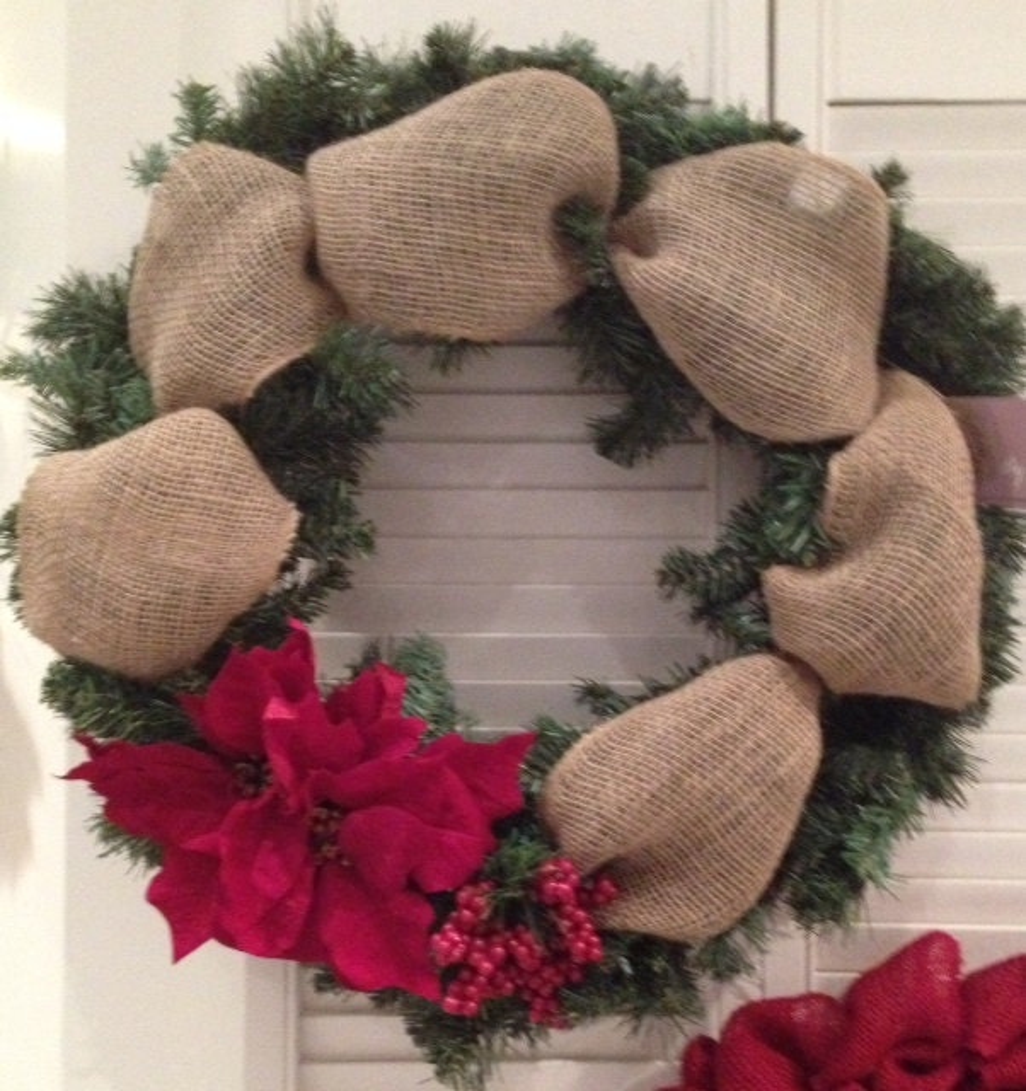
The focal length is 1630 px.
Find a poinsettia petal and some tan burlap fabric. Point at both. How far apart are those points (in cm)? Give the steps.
Poinsettia petal: at (406, 793), depth ≈ 82.0 cm
Tan burlap fabric: at (893, 563), depth ≈ 84.2 cm
Offset in the image plane ≈ 27.6 cm
Depth offset = 84.2 - 82.0 = 2.2 cm
Total distance = √(offset in the image plane² + depth offset²) = √(27.6² + 2.2²) = 27.7 cm
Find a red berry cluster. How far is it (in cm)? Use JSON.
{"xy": [520, 946], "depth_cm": 83.6}
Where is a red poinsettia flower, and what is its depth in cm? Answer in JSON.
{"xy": [311, 817], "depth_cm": 82.9}
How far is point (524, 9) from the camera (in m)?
0.972
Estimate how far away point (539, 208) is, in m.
0.873
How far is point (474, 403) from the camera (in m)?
0.981
